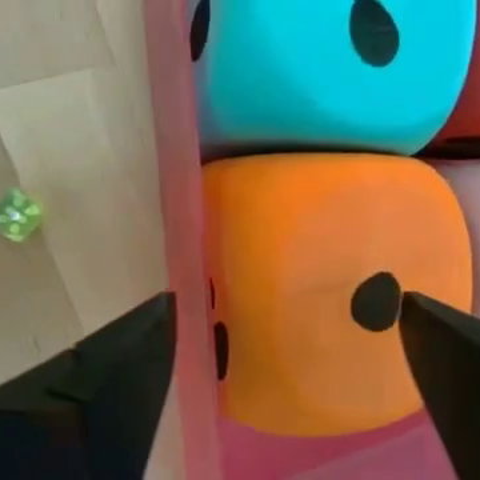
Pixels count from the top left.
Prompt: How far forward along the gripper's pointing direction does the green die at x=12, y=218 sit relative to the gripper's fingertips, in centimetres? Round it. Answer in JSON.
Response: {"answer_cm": 4}

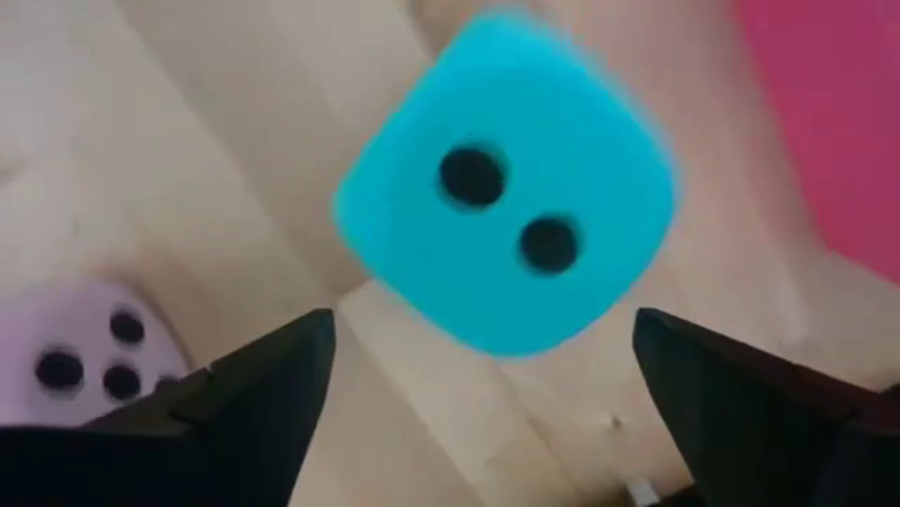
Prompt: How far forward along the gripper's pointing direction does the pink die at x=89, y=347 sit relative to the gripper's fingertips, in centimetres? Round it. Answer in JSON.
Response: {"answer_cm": 4}

